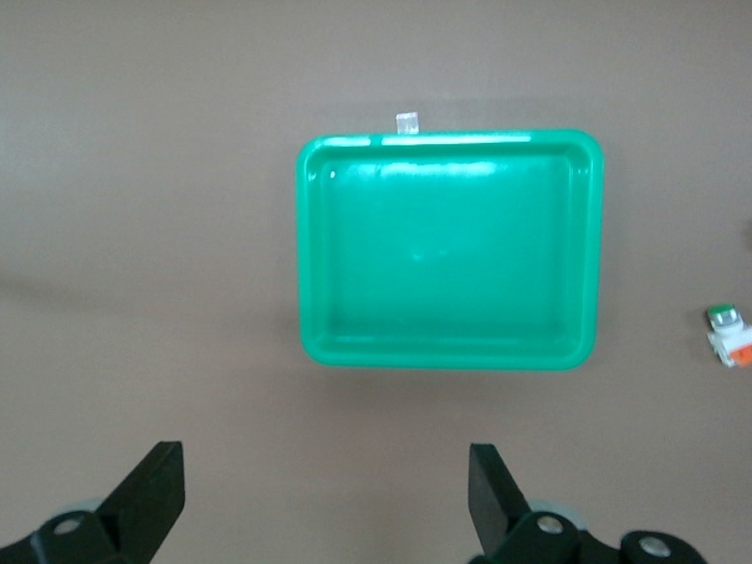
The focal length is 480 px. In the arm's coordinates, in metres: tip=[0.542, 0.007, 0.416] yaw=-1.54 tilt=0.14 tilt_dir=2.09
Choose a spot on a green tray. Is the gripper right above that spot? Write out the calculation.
Green tray: pixel (449, 246)
Spot straight below the gripper: (394, 268)
Gap right in the picture ≈ 0.065 m
Gap up in the picture ≈ 0.026 m
Picture right, in the arm's axes = (cos(yaw), sin(yaw)) = (cos(-1.54), sin(-1.54)) = (0.031, -1.000)
Picture up, in the arm's axes = (-sin(yaw), cos(yaw)) = (1.000, 0.031)
Move = gap right * picture right + gap up * picture up = 0.065 * (0.031, -1.000) + 0.026 * (1.000, 0.031) = (0.028, -0.064) m
Goal = tip + move = (0.542, 0.007) + (0.028, -0.064) = (0.570, -0.057) m
Distance to move = sqrt(0.028^2 + (-0.064)^2) = 0.070 m
Lined up (within 0.02 m)? 0.070 >= 0.02, so no
